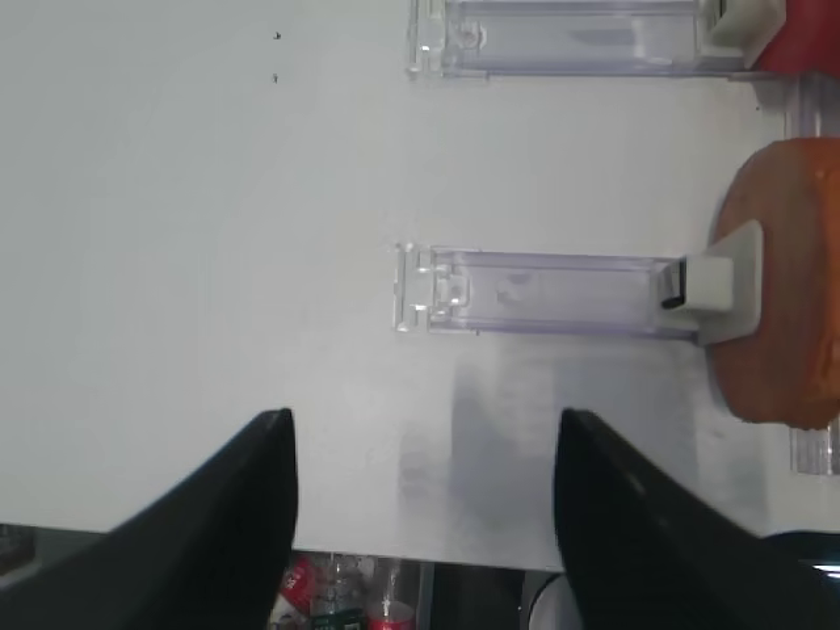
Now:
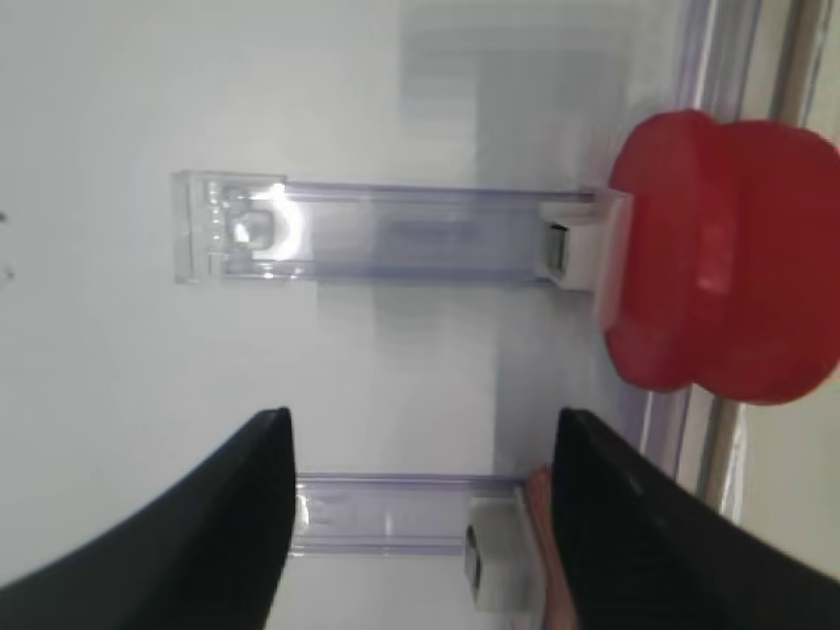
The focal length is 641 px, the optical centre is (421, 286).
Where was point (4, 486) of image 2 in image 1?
[231, 262]
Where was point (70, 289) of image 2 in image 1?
[317, 90]
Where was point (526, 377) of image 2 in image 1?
[699, 159]
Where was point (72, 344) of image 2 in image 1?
[311, 134]
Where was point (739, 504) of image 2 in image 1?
out of view
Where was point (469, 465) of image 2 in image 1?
[650, 245]
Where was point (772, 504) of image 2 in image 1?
out of view
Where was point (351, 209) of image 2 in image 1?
[541, 22]
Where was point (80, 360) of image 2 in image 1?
[315, 147]
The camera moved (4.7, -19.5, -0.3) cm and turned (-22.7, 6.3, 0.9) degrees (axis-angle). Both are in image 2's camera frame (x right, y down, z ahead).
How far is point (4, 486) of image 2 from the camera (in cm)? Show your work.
Same point in image 1: (231, 262)
Lens distortion: small
Without the rotation = (231, 262) rotated by (22.7, -6.3, -0.9) degrees = (124, -14)
Disparity in y = -14 - 486 = -500 px
Pixels from centre = -14 - 286 = -300 px
Depth = (focal length · move down - pixels from centre · move ahead) / disparity = (641 · (-19.5) - (-300) · (-0.3)) / (-500) = (-12499.5 - 90) / (-500) = -12589.5 / (-500) = 25.2 cm
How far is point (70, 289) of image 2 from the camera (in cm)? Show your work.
Same point in image 1: (317, 90)
Lens distortion: small
Without the rotation = (317, 90) rotated by (22.7, -6.3, -0.9) degrees = (200, -255)
Disparity in y = -255 - 289 = -544 px
Pixels from centre = -255 - 286 = -541 px
Depth = (focal length · move down - pixels from centre · move ahead) / disparity = (641 · (-19.5) - (-541) · (-0.3)) / (-544) = (-12499.5 - 162.3) / (-544) = -12661.8 / (-544) = 23.3 cm
